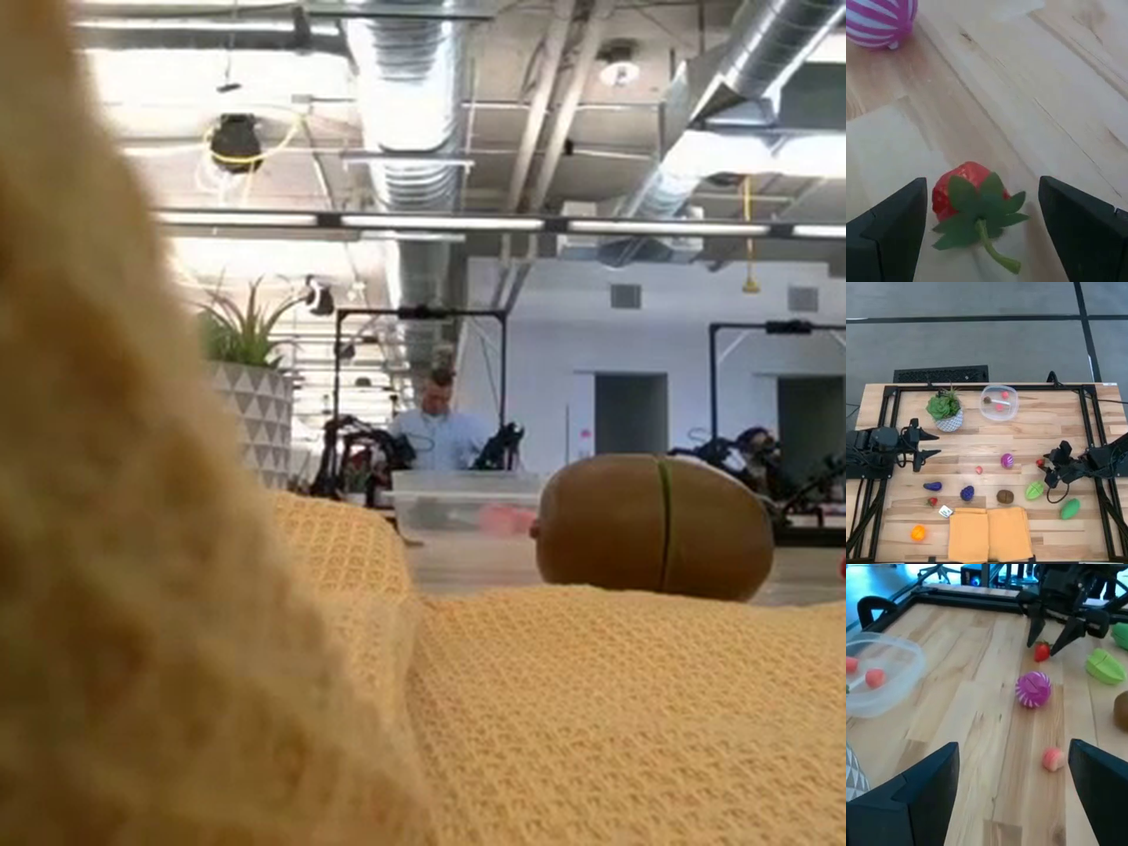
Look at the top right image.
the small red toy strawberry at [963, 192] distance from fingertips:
0.011m.
